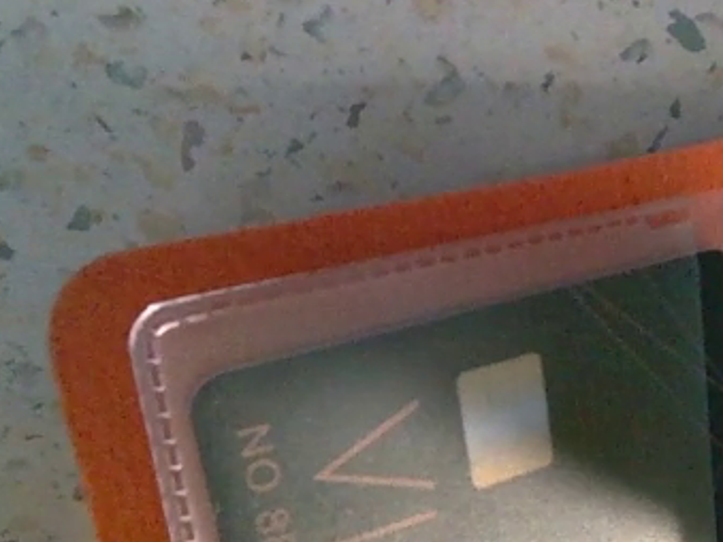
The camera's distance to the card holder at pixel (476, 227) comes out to 3.0 inches.
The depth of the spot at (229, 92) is 3.5 inches.
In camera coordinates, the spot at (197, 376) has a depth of 2.8 inches.
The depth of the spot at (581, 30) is 3.5 inches.
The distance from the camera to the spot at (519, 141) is 3.5 inches.
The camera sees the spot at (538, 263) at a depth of 3.0 inches.
